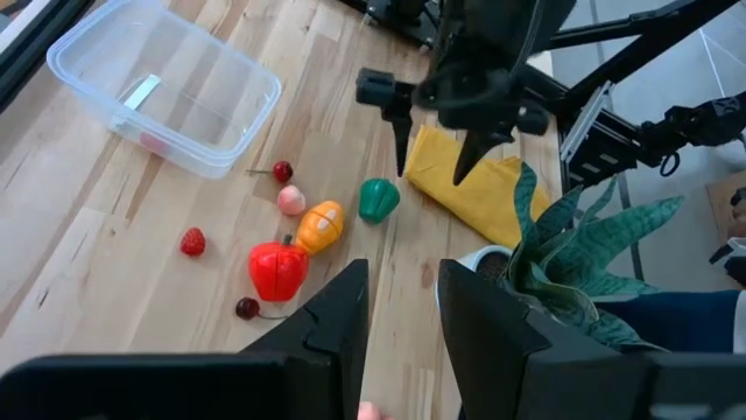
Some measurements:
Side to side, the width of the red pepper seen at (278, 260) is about 0.055 m.
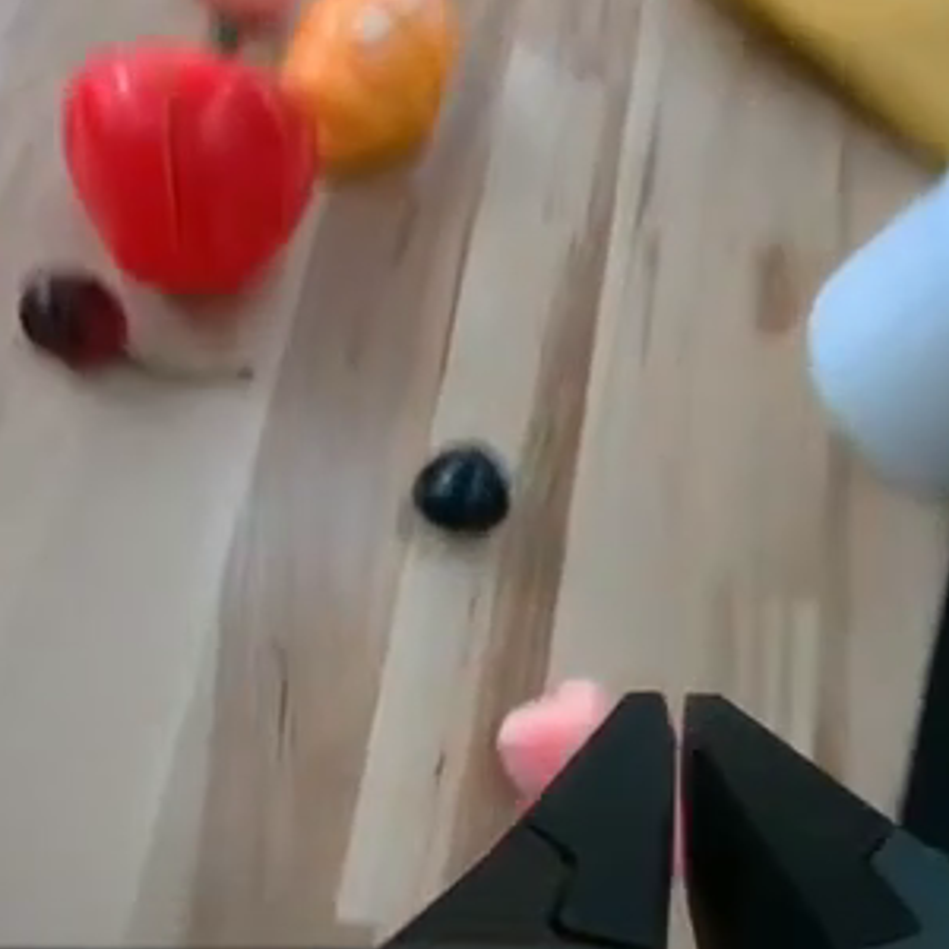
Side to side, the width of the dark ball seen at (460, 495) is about 0.025 m.
